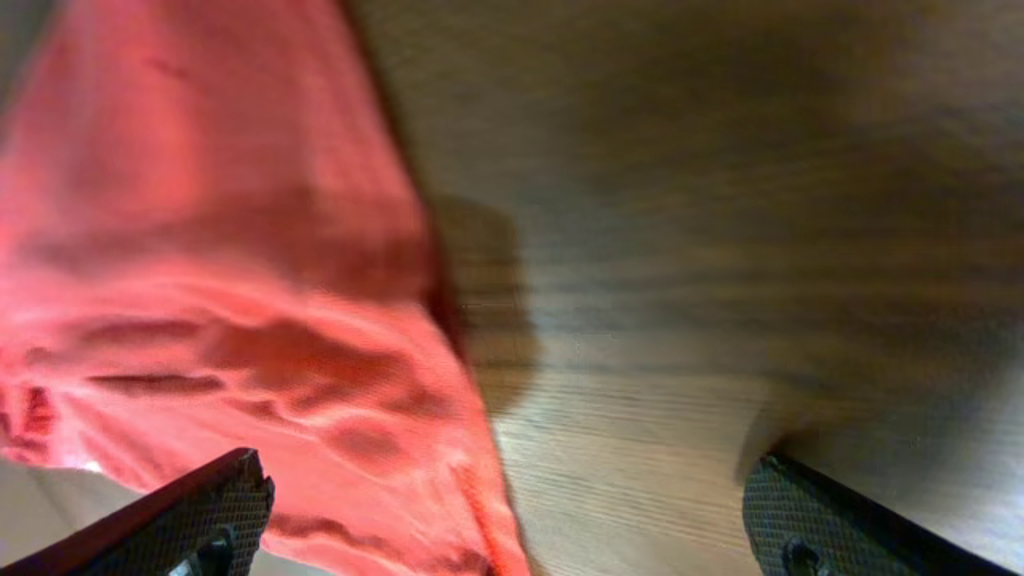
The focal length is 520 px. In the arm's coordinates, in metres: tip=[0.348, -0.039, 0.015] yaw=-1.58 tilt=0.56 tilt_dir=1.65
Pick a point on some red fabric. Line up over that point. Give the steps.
Red fabric: at (218, 277)
Going straight down, the gripper lands at: (569, 399)
Offset right in the image ≈ -0.109 m
Offset up in the image ≈ 0.007 m
Image right, in the arm's axes = (cos(yaw), sin(yaw)) = (cos(-1.58), sin(-1.58)) = (-0.009, -1.000)
Image up, in the arm's axes = (-sin(yaw), cos(yaw)) = (1.000, -0.009)
Move = offset right × image right + offset up × image up = -0.109 × (-0.009, -1.000) + 0.007 × (1.000, -0.009) = (0.008, 0.109) m
New position = tip + move = (0.348, -0.039) + (0.008, 0.109) = (0.356, 0.070) m
Distance to move = √(0.008² + 0.109²) = 0.109 m
Lined up before moving (within 0.02 m)? 0.109 ≥ 0.02, so no
